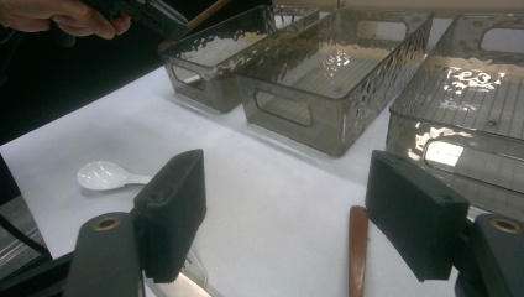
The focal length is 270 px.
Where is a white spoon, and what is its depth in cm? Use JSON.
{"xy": [103, 176], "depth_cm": 32.8}
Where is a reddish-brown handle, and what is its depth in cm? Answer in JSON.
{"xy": [357, 213], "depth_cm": 23.5}
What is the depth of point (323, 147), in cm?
30.3
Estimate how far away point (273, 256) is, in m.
0.227
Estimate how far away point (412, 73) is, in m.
0.383
